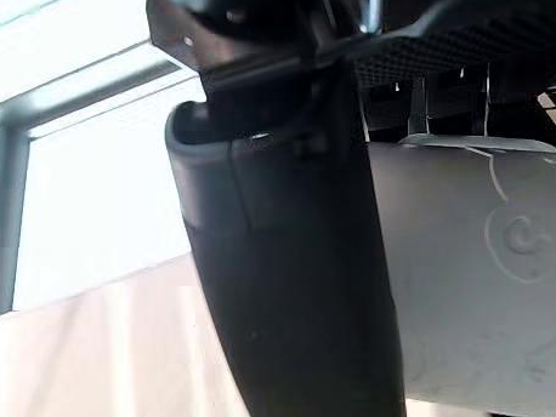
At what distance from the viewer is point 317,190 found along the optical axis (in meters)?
0.051

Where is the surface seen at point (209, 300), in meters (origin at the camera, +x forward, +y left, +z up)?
(0.060, 0.011, -0.015)

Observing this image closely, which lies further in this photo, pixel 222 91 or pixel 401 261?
pixel 401 261

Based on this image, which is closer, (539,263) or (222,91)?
(222,91)

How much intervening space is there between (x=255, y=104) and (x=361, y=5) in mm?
18

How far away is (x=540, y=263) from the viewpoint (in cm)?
7.3

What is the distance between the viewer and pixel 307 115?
0.049 m

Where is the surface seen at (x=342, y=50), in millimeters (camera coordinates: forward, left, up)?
(48, -8, 20)

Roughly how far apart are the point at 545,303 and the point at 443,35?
0.056 metres

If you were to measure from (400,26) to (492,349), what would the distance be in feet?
0.211

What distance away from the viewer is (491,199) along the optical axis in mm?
78

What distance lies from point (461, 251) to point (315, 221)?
41 mm

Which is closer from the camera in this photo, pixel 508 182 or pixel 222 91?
pixel 222 91

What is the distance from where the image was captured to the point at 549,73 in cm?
9.3

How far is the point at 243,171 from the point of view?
0.169 feet

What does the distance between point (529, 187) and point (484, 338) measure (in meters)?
0.033

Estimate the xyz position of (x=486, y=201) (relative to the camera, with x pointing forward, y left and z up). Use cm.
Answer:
(7.8, -4.4, 0.1)

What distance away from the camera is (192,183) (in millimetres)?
54

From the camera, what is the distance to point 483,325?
0.073 m

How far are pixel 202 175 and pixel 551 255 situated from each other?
71 millimetres

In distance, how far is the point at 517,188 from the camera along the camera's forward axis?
0.078 meters
